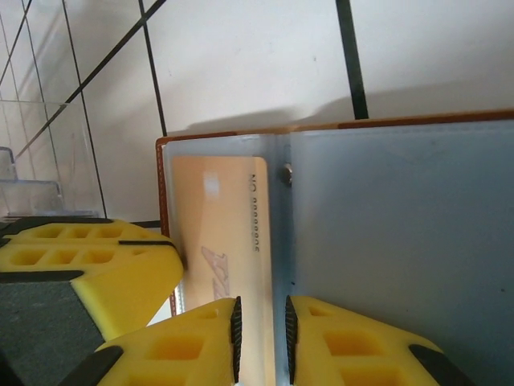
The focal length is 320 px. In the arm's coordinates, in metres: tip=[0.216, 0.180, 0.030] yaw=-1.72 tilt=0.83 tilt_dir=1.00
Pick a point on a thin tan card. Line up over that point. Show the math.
Thin tan card: at (222, 203)
Going straight down, the gripper lands at: (276, 306)
Error right in the image ≈ -0.025 m
Error up in the image ≈ 0.030 m
Image right, in the arm's axes = (cos(yaw), sin(yaw)) = (cos(-1.72), sin(-1.72)) = (-0.149, -0.989)
Image up, in the arm's axes = (-sin(yaw), cos(yaw)) = (0.989, -0.149)
Move = error right * image right + error up * image up = -0.025 * (-0.149, -0.989) + 0.030 * (0.989, -0.149) = (0.033, 0.020) m
Goal = tip + move = (0.216, 0.180) + (0.033, 0.020) = (0.249, 0.200) m
Distance to move = sqrt(0.033^2 + 0.020^2) = 0.039 m
Lined up already (within 0.02 m)? 0.039 >= 0.02, so no
